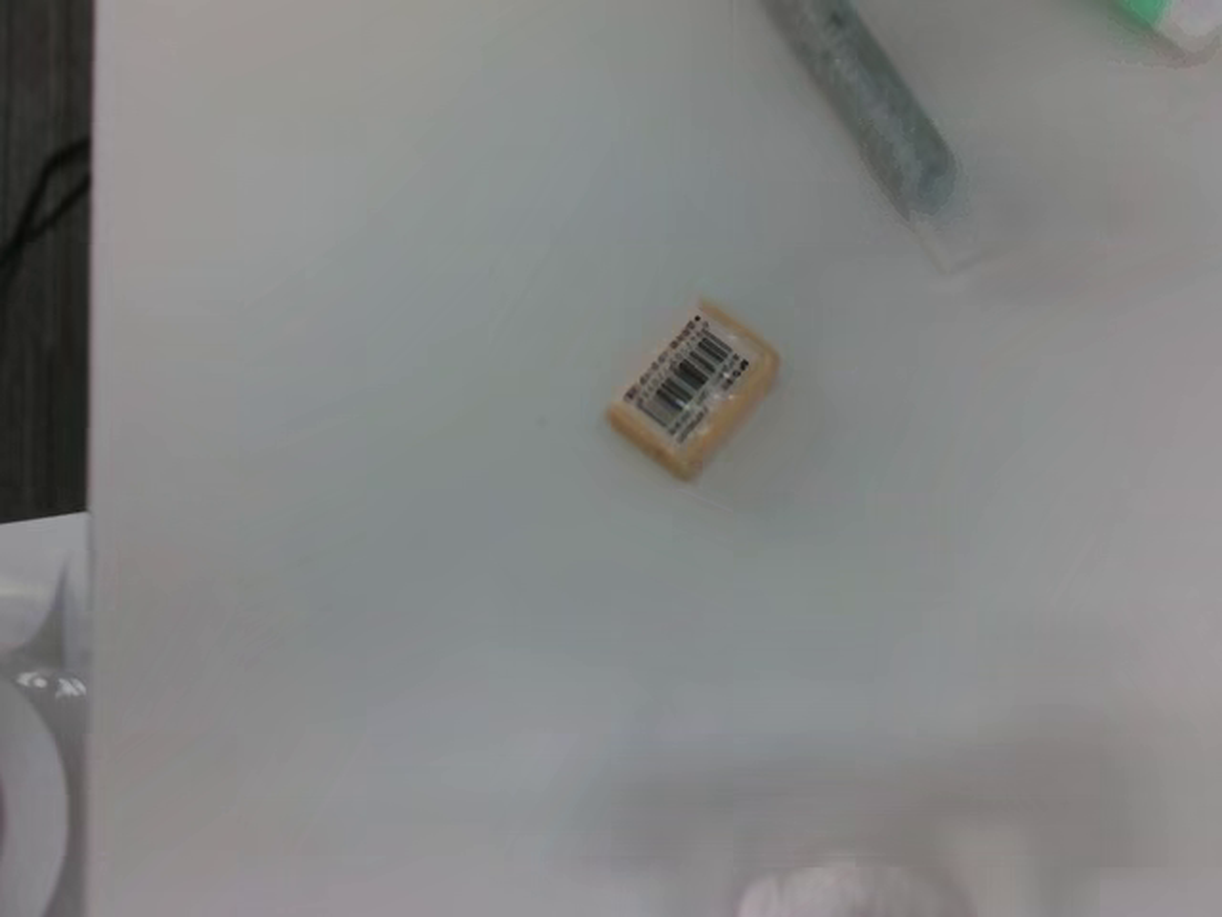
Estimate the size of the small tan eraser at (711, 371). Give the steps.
Actual span ≈ 3.5 cm
Endpoints: (644, 450), (749, 329)
Apparent span = √((749 − 644)² + (450 − 329)²) = 160 px
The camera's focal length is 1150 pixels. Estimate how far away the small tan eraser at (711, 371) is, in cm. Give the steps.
Distance from the camera = focal length × actual span / apparent span = 1150 × 3.5 / 160 = 25.2 cm
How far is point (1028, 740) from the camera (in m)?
0.225
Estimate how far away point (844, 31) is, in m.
0.263
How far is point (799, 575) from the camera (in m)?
0.236
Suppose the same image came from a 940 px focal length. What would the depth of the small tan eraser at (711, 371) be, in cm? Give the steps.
Distance from the camera = focal length × actual span / apparent span = 940 × 3.5 / 160 = 20.6 cm
